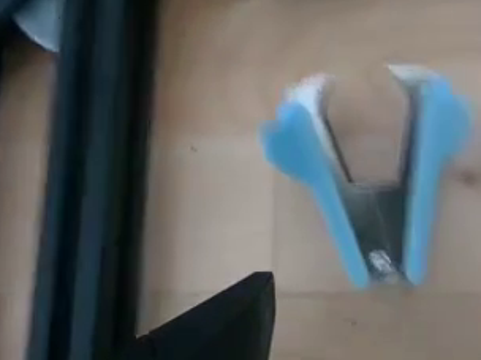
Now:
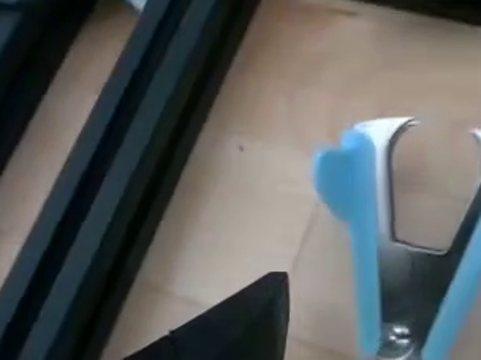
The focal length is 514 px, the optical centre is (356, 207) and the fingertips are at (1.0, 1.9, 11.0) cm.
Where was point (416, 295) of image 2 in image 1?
[385, 224]
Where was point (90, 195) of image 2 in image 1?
[74, 233]
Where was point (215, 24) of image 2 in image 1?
[128, 42]
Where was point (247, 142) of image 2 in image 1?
[196, 141]
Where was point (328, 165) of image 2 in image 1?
[274, 139]
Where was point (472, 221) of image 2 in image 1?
[410, 147]
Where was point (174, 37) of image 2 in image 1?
[94, 66]
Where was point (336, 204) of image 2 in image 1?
[292, 169]
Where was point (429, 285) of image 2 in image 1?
[392, 211]
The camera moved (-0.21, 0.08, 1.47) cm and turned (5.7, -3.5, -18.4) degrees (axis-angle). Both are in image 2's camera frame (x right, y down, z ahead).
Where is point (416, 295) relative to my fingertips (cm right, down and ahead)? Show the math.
Match in image 1: (385, 224)
Lens distortion: small
Without the rotation = (385, 224) rotated by (-5.7, 3.5, 18.4) degrees = (401, 288)
Parallax in x = 401 − 416 = -15 px
Pixels from centre = 401 − 356 = 45 px
Depth = (focal length × move right − pixels from centre × move ahead) ÷ parallax = (514 × (-0.21) − 45 × 1.47) ÷ (-15) = (-107.94 − 66.15) ÷ (-15) = -174.09 ÷ (-15) = 11.6 cm
Right of the camera = (x − centre x) × depth ÷ focal length = (416 − 356) × 11.6 ÷ 514 = 1.4 cm
Down from the camera = (y − centre y) × depth ÷ focal length = (295 − 207) × 11.6 ÷ 514 = 2.0 cm
From the fingertips = (right, down, depth) − fingertips = (1.4, 2.0, 11.6) − (1.0, 1.9, 11.0) = (0.4, 0.1, 0.6) cm
Between the fingers? maybe
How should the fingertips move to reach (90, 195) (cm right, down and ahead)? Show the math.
Match in image 1: (74, 233)
Lens distortion: small
Without the rotation = (74, 233) rotated by (-5.7, 3.5, 18.4) degrees = (111, 199)
Parallax in x = 111 − 90 = 21 px
Pixels from centre = 111 − 356 = -245 px
Depth = (focal length × move right − pixels from centre × move ahead) ÷ parallax = (514 × (-0.21) − (-245) × 1.47) ÷ 21 = (-107.94 − (-360.15)) ÷ 21 = 252.21 ÷ 21 = 12.0 cm
Right of the camera = (x − centre x) × depth ÷ focal length = (90 − 356) × 12.0 ÷ 514 = -6.2 cm
Down from the camera = (y − centre y) × depth ÷ focal length = (195 − 207) × 12.0 ÷ 514 = -0.3 cm
From the fingertips = (right, down, depth) − fingertips = (-6.2, -0.3, 12.0) − (1.0, 1.9, 11.0) = (-7.2, -2.2, 1.0) cm
Between the fingers? no
